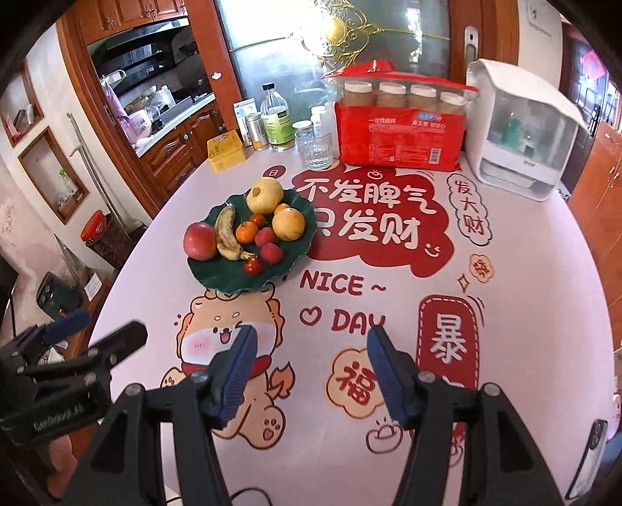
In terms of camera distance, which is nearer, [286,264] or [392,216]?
[286,264]

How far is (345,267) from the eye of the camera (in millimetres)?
362

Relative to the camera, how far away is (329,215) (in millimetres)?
430

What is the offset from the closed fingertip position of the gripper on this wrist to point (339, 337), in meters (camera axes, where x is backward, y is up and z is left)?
(-0.174, -0.055, -0.035)

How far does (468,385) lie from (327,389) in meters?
0.187

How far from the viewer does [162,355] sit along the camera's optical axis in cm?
31.6

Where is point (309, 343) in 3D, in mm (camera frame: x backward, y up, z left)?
(-304, -99, 3)

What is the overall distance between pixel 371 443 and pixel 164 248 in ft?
1.735

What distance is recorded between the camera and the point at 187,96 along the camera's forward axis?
4.321ft

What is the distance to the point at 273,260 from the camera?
36.3cm

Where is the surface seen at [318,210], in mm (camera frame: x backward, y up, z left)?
(-443, 110, -12)

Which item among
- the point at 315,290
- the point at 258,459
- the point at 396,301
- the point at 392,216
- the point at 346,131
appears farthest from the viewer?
the point at 346,131

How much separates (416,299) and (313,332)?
15.3 cm

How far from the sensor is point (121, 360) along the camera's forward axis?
0.318 ft

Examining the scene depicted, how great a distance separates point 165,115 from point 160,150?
0.276 metres

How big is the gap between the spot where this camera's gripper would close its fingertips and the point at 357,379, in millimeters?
181

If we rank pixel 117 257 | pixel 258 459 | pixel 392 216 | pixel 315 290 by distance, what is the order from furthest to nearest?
pixel 117 257 → pixel 392 216 → pixel 315 290 → pixel 258 459

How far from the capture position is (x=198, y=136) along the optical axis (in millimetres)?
1405

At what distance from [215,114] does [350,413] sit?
2054 mm

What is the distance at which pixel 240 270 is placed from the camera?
381mm

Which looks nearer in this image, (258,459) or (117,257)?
(258,459)

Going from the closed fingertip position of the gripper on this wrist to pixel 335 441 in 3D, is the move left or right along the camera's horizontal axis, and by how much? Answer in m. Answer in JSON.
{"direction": "right", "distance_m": 0.027}

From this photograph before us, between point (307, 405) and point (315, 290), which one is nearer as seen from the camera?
point (307, 405)

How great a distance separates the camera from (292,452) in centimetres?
22.4

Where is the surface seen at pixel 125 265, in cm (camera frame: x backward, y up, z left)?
(-45.6, 0.7, 46.3)

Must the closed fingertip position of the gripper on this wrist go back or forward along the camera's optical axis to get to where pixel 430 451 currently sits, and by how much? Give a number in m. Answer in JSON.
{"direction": "back", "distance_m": 0.088}

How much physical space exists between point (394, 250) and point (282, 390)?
0.880 feet
